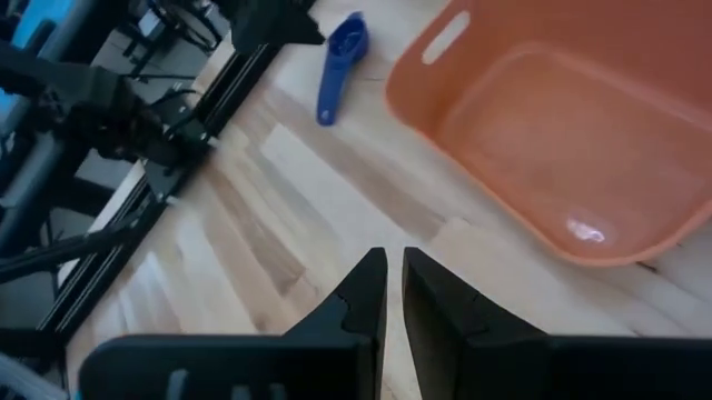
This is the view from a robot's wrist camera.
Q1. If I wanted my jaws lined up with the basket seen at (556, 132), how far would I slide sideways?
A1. 0.136 metres right to line up with the basket seen at (556, 132).

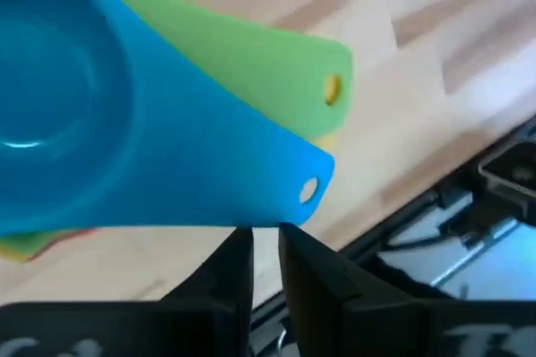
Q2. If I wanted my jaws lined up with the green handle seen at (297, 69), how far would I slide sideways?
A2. 0.011 metres right to line up with the green handle seen at (297, 69).

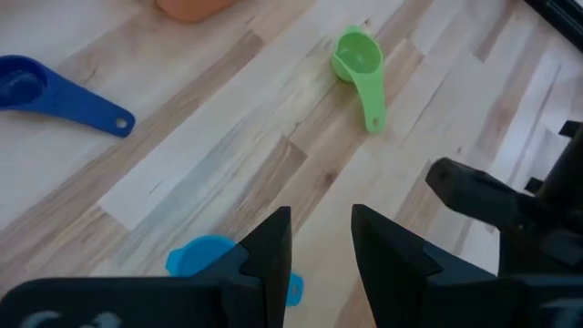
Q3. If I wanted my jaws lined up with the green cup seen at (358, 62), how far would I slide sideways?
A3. 0.079 metres right to line up with the green cup seen at (358, 62).

